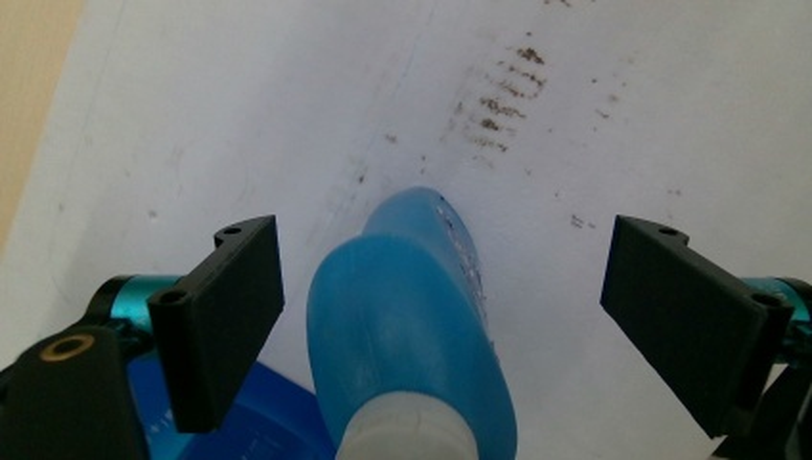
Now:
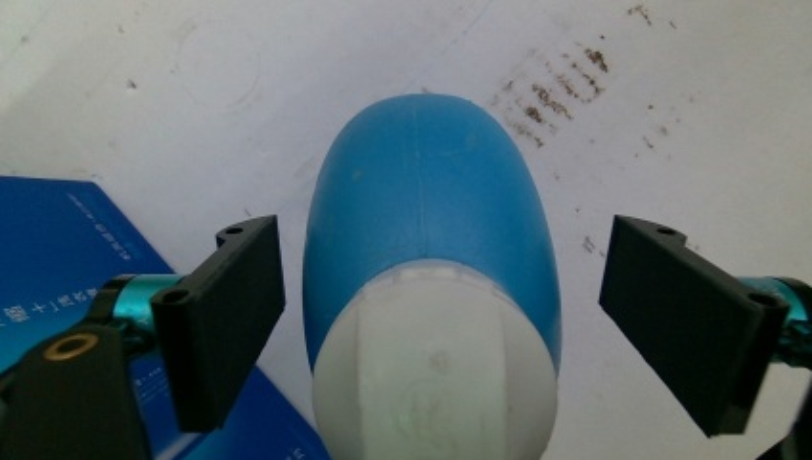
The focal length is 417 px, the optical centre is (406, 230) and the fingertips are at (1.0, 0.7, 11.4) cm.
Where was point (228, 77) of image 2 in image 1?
[224, 182]
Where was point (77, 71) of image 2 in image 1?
[108, 219]
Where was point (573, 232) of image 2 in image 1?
[559, 215]
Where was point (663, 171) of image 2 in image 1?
[625, 135]
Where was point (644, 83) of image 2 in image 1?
[581, 61]
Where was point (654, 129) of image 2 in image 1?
[603, 100]
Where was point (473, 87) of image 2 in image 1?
[428, 119]
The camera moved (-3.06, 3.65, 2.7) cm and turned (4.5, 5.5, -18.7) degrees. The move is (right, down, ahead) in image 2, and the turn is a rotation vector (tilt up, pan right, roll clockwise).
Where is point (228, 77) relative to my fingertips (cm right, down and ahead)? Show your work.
Same point in image 1: (224, 182)
Lens distortion: small
Corrected for the turn = (224, 182) rotated by (-4.5, -5.5, 18.7) degrees = (198, 149)
Disparity in y = 149 − 77 = 72 px
Pixels from centre = 149 − 230 = -81 px
Depth = (focal length × move down − pixels from centre × move ahead) / disparity = (417 × 3.65 − (-81) × 2.7) / 72 = (1522.05 − (-218.7)) / 72 = 1740.75 / 72 = 24.2 cm
Right of the camera = (x − centre x) × depth / focal length = (228 − 406) × 24.2 / 417 = -10.3 cm
Down from the camera = (y − centre y) × depth / focal length = (77 − 230) × 24.2 / 417 = -8.9 cm
From the fingertips = (right, down, depth) − fingertips = (-10.3, -8.9, 24.2) − (1.0, 0.7, 11.4) = (-11.3, -9.6, 12.8) cm
Between the fingers? no
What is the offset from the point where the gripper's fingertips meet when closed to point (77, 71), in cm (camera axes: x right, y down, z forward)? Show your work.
Same point in image 1: (108, 219)
Lens distortion: small
Corrected for the turn = (108, 219) rotated by (-4.5, -5.5, 18.7) degrees = (62, 143)
Disparity in y = 143 − 71 = 72 px
Pixels from centre = 143 − 230 = -87 px
Depth = (focal length × move down − pixels from centre × move ahead) / disparity = (417 × 3.65 − (-87) × 2.7) / 72 = (1522.05 − (-234.9)) / 72 = 1756.95 / 72 = 24.4 cm
Right of the camera ≈ -19.5 cm
Down from the camera ≈ -9.4 cm
From the fingertips = (right, down, depth) − fingertips = (-19.5, -9.4, 24.4) − (1.0, 0.7, 11.4) = (-20.5, -10.1, 13.0) cm
Between the fingers? no
